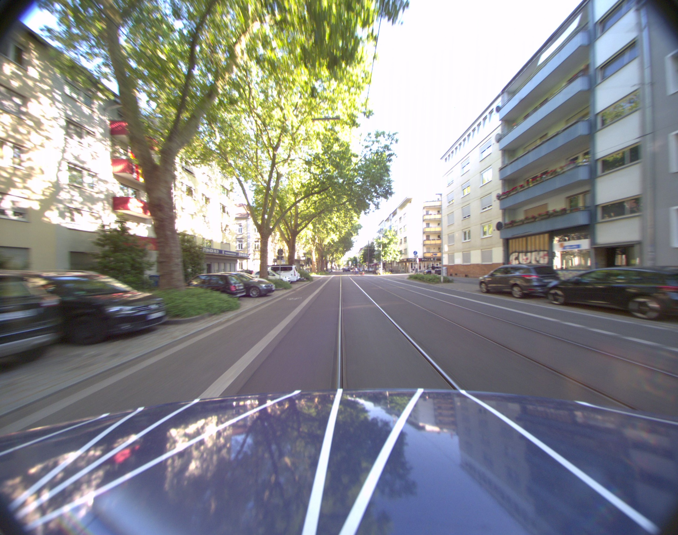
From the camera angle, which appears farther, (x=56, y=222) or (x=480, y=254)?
(x=480, y=254)

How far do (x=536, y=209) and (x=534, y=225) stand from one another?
2.68 metres

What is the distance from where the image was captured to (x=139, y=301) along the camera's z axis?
6257mm

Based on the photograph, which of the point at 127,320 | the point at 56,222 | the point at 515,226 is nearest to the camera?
the point at 127,320

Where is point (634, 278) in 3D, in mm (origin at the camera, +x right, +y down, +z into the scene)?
(9007, 268, 7299)

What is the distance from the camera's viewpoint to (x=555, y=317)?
8123 millimetres

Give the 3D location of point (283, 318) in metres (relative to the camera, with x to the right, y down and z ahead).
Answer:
(-2.01, 1.71, 8.39)

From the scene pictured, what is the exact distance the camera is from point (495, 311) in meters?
9.10

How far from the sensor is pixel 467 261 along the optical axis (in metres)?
28.7

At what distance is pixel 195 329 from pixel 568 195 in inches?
924

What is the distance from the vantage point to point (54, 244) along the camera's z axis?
14.1 m

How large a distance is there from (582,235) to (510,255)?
227 inches

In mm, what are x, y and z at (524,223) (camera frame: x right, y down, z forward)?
(14435, -3680, 18653)

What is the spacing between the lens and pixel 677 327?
6.82 meters

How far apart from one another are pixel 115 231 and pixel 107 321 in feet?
47.6

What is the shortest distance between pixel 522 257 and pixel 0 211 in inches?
1314

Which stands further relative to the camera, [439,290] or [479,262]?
[479,262]

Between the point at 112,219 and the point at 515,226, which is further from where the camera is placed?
the point at 515,226

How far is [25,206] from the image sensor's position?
12939 millimetres

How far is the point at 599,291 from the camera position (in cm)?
820

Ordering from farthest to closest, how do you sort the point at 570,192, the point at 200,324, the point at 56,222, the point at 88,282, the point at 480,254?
1. the point at 480,254
2. the point at 570,192
3. the point at 56,222
4. the point at 200,324
5. the point at 88,282

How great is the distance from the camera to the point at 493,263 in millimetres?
23679

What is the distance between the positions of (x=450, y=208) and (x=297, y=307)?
2957cm
